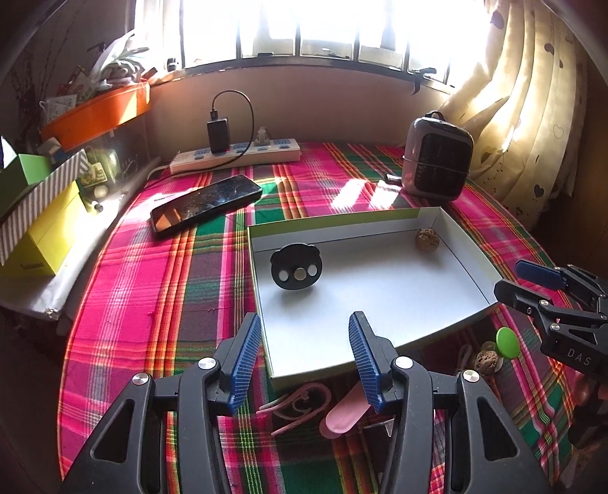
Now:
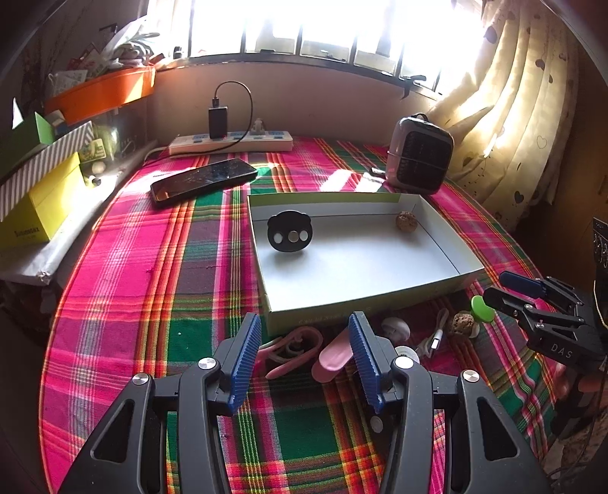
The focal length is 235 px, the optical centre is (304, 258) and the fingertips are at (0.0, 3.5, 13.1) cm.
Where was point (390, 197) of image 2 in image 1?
[408, 213]
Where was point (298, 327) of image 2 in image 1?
[304, 384]
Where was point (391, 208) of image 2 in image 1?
[410, 224]
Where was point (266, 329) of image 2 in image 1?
[272, 387]
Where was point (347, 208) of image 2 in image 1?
[361, 229]
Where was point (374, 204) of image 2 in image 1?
[390, 222]
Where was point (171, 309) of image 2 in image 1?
[174, 358]
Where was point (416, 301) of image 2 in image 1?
[438, 338]
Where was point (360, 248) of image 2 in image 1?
[376, 276]
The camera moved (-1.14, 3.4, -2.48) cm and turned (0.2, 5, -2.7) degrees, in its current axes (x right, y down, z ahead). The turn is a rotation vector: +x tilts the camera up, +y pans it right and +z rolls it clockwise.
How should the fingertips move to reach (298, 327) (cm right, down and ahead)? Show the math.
Match in image 1: (304, 384)
Lens distortion: too large to triangulate
Estimated depth: about 16.4 cm
Right of the camera: about -0.4 cm
Down from the camera: about 5.0 cm
From the fingertips = (right, down, depth) - fingertips = (-0.4, 5.0, 16.4) - (0.0, 3.5, 13.1) = (-0.4, 1.5, 3.3) cm
If I closed now, would that point be between the fingertips? no
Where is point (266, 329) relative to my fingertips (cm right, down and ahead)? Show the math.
Match in image 1: (272, 387)
Lens distortion: too large to triangulate
Estimated depth: about 16.3 cm
Right of the camera: about -2.7 cm
Down from the camera: about 5.2 cm
From the fingertips = (right, down, depth) - fingertips = (-2.7, 5.2, 16.3) - (0.0, 3.5, 13.1) = (-2.7, 1.7, 3.2) cm
If I closed now, would that point be between the fingertips? no
